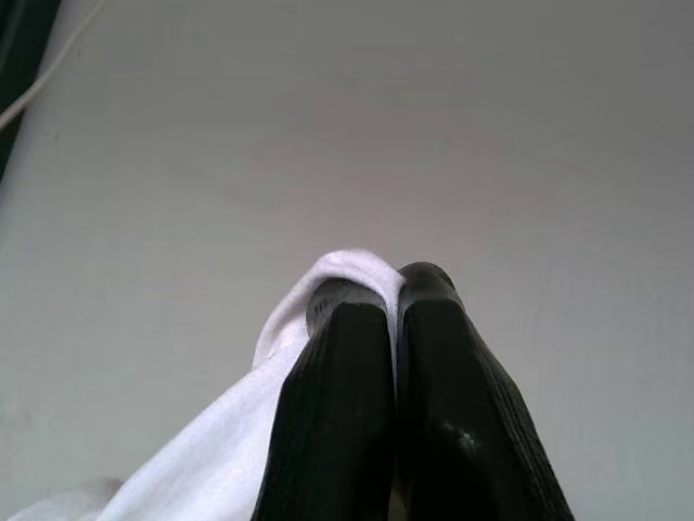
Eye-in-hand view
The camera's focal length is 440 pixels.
Compute the depth of the spot at [383, 290] in camera coordinates. Give it in cm. 8
Which of the spot at [359, 284] and the spot at [408, 493] is at the front, depth-wise? spot at [408, 493]
what depth is the spot at [383, 354] at
Give it in cm. 7
Along the viewing direction, how far away is the spot at [452, 346], in cm? 7
What's the distance from my viewpoint to the spot at [412, 300], in cm? 8
